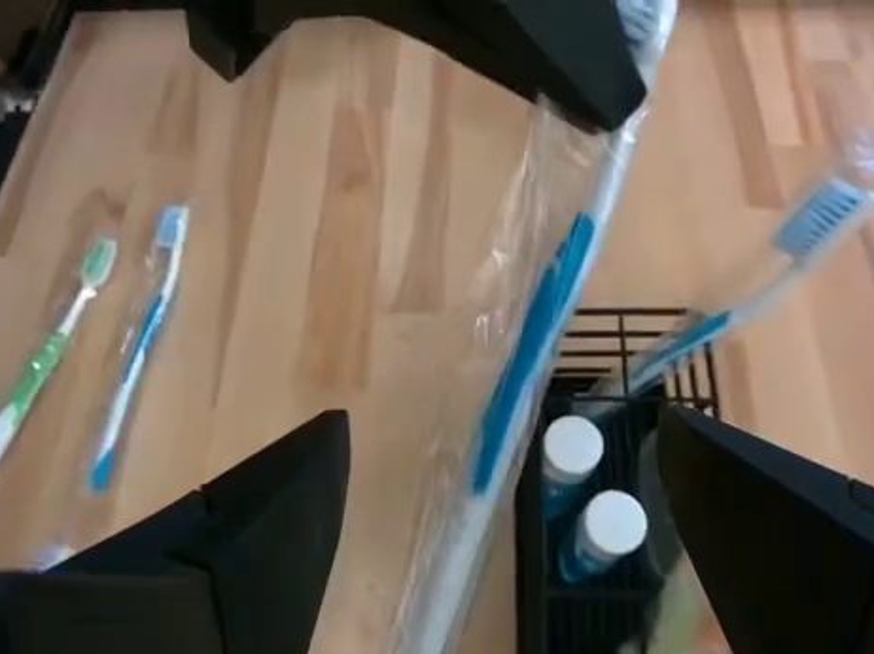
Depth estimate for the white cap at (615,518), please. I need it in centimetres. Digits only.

22.6

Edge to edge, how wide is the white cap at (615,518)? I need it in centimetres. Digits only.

2.2

